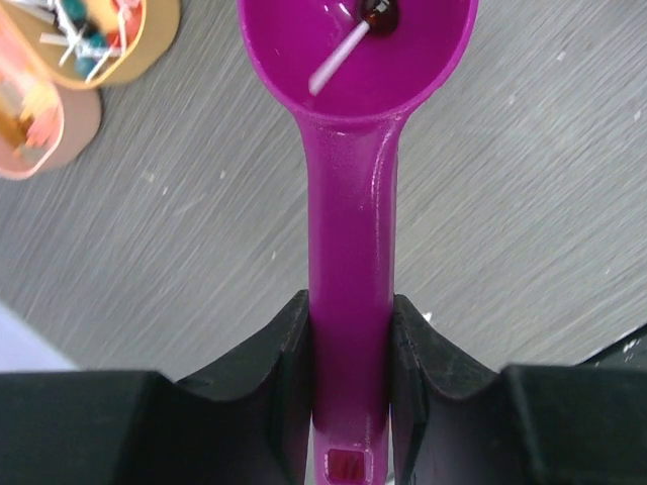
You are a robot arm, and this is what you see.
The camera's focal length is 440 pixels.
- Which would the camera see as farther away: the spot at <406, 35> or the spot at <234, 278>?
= spot at <234, 278>
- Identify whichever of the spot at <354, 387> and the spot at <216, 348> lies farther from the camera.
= spot at <216, 348>
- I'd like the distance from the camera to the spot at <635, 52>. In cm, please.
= 23
